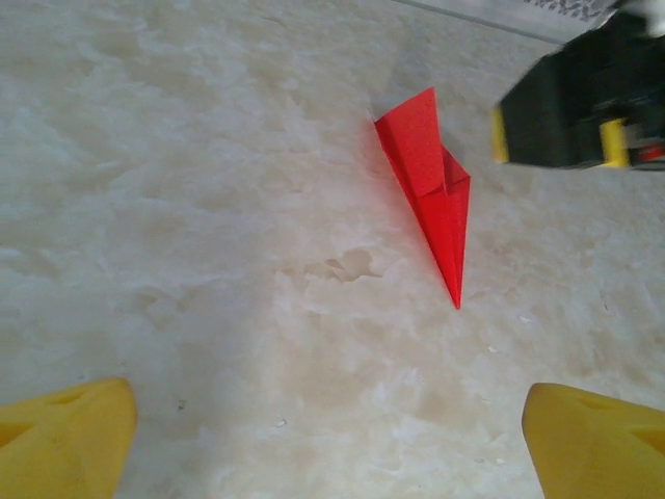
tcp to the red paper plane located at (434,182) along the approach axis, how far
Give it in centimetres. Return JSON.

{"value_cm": 27.4}

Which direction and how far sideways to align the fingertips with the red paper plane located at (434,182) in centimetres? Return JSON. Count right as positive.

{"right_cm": 9.1}

